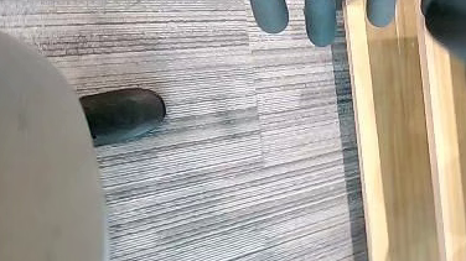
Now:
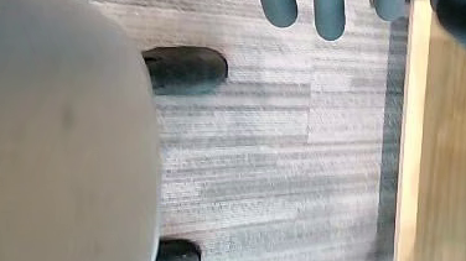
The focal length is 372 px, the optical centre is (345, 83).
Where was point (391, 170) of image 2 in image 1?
[354, 178]
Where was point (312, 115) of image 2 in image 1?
[265, 138]
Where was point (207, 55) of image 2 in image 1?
[140, 95]
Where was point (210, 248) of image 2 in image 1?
out of view
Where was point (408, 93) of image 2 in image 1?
[357, 99]
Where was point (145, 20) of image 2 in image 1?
[64, 71]
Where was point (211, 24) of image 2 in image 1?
[141, 62]
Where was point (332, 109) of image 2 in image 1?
[285, 128]
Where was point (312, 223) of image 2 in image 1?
[284, 248]
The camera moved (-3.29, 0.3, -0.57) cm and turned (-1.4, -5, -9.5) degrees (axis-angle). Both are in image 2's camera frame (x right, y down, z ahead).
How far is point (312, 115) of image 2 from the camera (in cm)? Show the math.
Same point in image 1: (265, 138)
Lens distortion: small
With the camera's turn undone = (265, 138) rotated by (1.4, 5, 9.5) degrees = (291, 117)
Shift in x = 291 − 312 = -21 px
Pixels from centre = 291 − 345 = -54 px
Depth = (focal length × move right − pixels from centre × move ahead) ÷ shift = (372 × (-3.29) − (-54) × (-0.57)) ÷ (-21) = (-1223.88 − 30.78) ÷ (-21) = -1254.66 ÷ (-21) = 59.7 cm
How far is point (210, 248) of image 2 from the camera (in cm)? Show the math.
Same point in image 1: out of view, so can't triangulate
Depth by eye ≈ 55.4 cm
